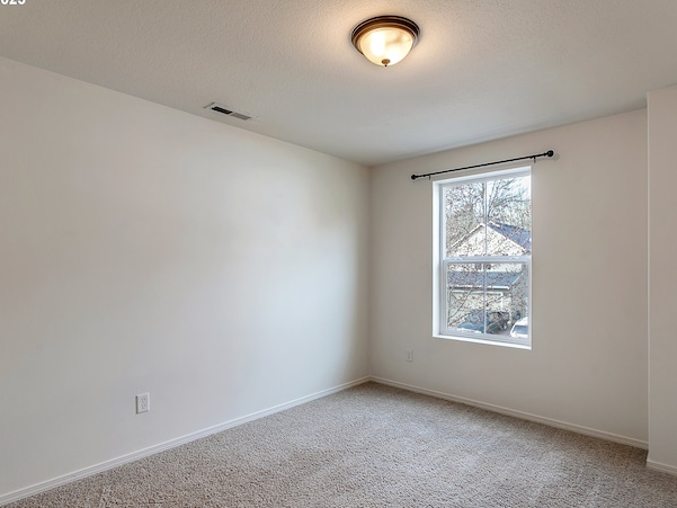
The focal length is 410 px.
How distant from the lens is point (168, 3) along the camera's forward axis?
1816 mm

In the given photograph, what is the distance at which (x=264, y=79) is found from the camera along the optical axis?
2.53 m

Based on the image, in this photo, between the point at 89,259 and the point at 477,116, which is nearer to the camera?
the point at 89,259

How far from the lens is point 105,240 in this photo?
2.60 meters

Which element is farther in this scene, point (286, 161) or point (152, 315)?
point (286, 161)

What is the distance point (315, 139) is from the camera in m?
3.70

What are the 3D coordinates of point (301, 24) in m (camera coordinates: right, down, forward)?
(-0.18, -1.09, 1.95)

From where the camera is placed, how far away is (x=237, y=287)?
3.35 m

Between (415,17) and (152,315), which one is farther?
(152,315)

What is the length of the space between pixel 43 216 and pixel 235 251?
134 cm

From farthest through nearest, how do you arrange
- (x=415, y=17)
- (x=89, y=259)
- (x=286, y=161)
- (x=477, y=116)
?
(x=286, y=161), (x=477, y=116), (x=89, y=259), (x=415, y=17)

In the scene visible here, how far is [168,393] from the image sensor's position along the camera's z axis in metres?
2.88

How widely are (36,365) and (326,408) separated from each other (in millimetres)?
2261

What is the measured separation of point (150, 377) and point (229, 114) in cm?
200

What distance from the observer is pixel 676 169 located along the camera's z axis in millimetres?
2584

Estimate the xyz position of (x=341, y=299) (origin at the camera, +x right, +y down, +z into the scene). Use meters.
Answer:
(0.04, 0.48, 4.33)

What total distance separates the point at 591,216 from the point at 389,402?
92.8 inches

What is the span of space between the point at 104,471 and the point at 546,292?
3481 mm

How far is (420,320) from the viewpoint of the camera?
4202mm

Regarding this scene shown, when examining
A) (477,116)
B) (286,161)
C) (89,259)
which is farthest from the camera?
(286,161)

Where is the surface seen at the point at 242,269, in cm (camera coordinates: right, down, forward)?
(-80, 13, 340)

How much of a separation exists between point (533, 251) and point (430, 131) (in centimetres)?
135

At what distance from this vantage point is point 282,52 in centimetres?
221
